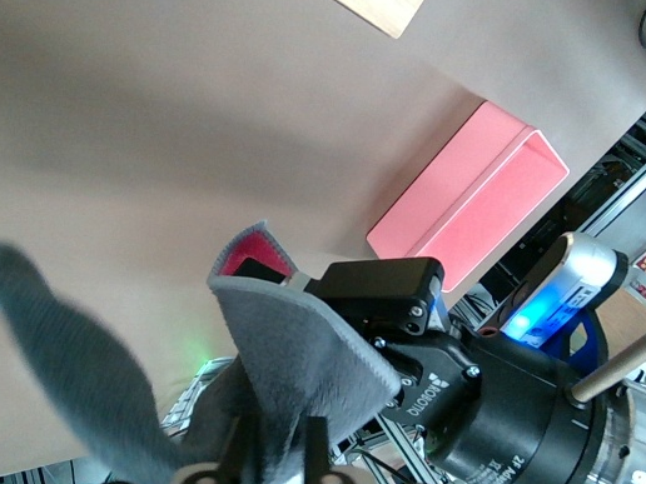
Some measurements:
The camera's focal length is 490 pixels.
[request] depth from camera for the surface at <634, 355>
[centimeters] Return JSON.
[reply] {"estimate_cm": 23.6}
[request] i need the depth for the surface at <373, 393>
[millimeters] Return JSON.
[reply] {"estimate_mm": 175}
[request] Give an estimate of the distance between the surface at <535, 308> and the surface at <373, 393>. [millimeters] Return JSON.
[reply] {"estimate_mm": 173}
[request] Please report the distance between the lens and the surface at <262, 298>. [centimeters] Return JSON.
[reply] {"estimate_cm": 17.3}
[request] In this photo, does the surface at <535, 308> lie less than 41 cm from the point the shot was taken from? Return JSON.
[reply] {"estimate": true}
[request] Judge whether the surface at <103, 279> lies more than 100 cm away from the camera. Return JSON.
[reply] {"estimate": false}
